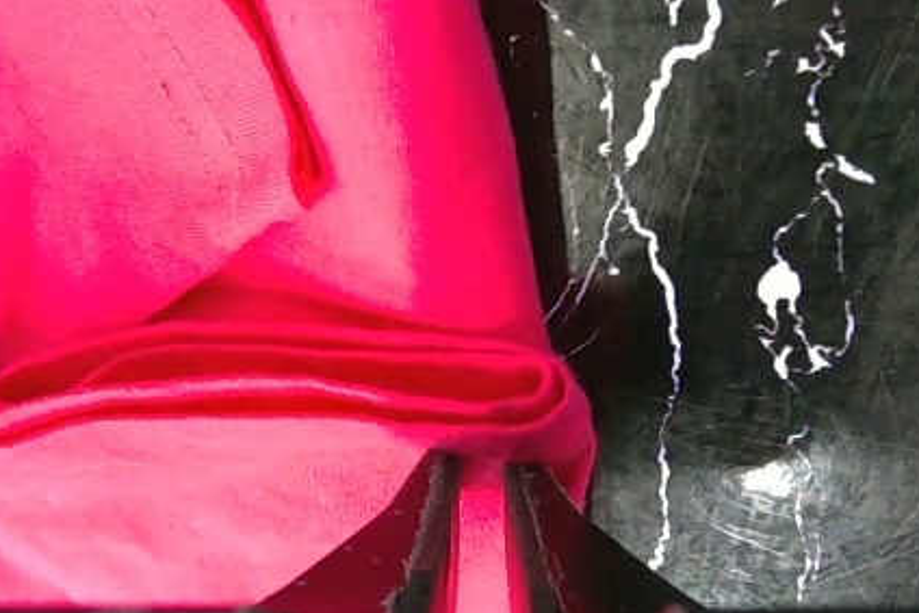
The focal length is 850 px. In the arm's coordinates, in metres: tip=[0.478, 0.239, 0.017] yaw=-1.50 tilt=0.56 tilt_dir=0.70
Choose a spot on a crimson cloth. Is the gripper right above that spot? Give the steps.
Crimson cloth: at (161, 263)
Going straight down, the gripper lands at: (479, 464)
Offset right in the picture ≈ -0.057 m
Offset up in the picture ≈ 0.033 m
Picture right, in the arm's axes = (cos(yaw), sin(yaw)) = (cos(-1.50), sin(-1.50)) = (0.071, -0.997)
Picture up, in the arm's axes = (-sin(yaw), cos(yaw)) = (0.997, 0.071)
Move = offset right * picture right + offset up * picture up = -0.057 * (0.071, -0.997) + 0.033 * (0.997, 0.071) = (0.029, 0.059) m
Goal = tip + move = (0.478, 0.239) + (0.029, 0.059) = (0.507, 0.298) m
Length of the move = sqrt(0.029^2 + 0.059^2) = 0.066 m
Lined up (within 0.02 m)? 0.066 >= 0.02, so no
